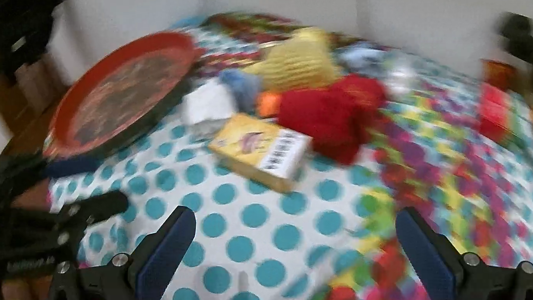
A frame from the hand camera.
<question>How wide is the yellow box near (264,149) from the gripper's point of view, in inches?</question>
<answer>2.4in</answer>
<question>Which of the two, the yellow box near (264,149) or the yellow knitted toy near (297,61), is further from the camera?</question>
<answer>the yellow knitted toy</answer>
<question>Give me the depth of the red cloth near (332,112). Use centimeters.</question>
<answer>22.0cm</answer>
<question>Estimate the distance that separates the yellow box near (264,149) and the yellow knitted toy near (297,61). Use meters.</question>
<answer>0.108m</answer>
